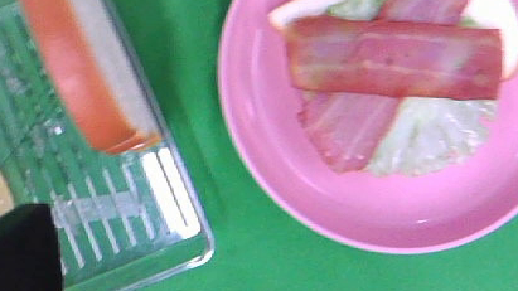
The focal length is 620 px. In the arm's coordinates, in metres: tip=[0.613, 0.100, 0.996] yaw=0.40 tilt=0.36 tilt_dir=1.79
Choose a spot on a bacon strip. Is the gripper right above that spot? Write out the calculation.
Bacon strip: at (337, 56)
Spot straight below the gripper: (268, 130)
Gap right in the image ≈ 0.038 m
Gap up in the image ≈ 0.045 m
Image right, in the arm's axes = (cos(yaw), sin(yaw)) = (cos(0.40), sin(0.40)) = (0.921, 0.389)
Image up, in the arm's axes = (-sin(yaw), cos(yaw)) = (-0.389, 0.921)
Move = gap right * image right + gap up * image up = 0.038 * (0.921, 0.389) + 0.045 * (-0.389, 0.921) = (0.017, 0.056) m
Target = tip + move = (0.613, 0.100) + (0.017, 0.056) = (0.630, 0.156) m
Length of the move = sqrt(0.017^2 + 0.056^2) = 0.059 m
Lined up (within 0.02 m)? 0.059 >= 0.02, so no
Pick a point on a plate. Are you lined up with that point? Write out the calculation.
Plate: at (440, 211)
Spot straight below the gripper: (268, 130)
Gap right in the image ≈ 0.105 m
Gap up in the image ≈ -0.048 m
Image right, in the arm's axes = (cos(yaw), sin(yaw)) = (cos(0.40), sin(0.40)) = (0.921, 0.389)
Image up, in the arm's axes = (-sin(yaw), cos(yaw)) = (-0.389, 0.921)
Move = gap right * image right + gap up * image up = 0.105 * (0.921, 0.389) + (-0.048) * (-0.389, 0.921) = (0.115, -0.003) m
Target = tip + move = (0.613, 0.100) + (0.115, -0.003) = (0.728, 0.097) m
Length of the move = sqrt(0.115^2 + (-0.003)^2) = 0.115 m
Lined up (within 0.02 m)? 0.115 >= 0.02, so no
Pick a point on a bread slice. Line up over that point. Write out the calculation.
Bread slice: at (76, 37)
Spot straight below the gripper: (268, 130)
Gap right in the image ≈ -0.079 m
Gap up in the image ≈ 0.047 m
Image right, in the arm's axes = (cos(yaw), sin(yaw)) = (cos(0.40), sin(0.40)) = (0.921, 0.389)
Image up, in the arm's axes = (-sin(yaw), cos(yaw)) = (-0.389, 0.921)
Move = gap right * image right + gap up * image up = -0.079 * (0.921, 0.389) + 0.047 * (-0.389, 0.921) = (-0.091, 0.013) m
Target = tip + move = (0.613, 0.100) + (-0.091, 0.013) = (0.522, 0.113) m
Length of the move = sqrt((-0.091)^2 + 0.013^2) = 0.092 m
Lined up before moving (within 0.02 m)? 0.092 >= 0.02, so no
